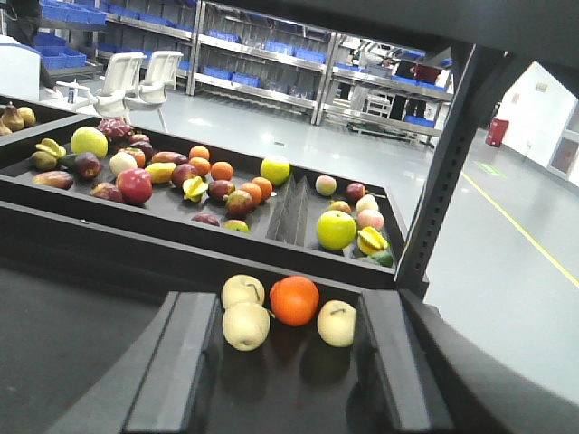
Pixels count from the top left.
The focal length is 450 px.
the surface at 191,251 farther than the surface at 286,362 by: 14.8cm
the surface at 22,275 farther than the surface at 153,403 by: 75.0cm
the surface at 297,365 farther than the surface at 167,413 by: 68.3cm
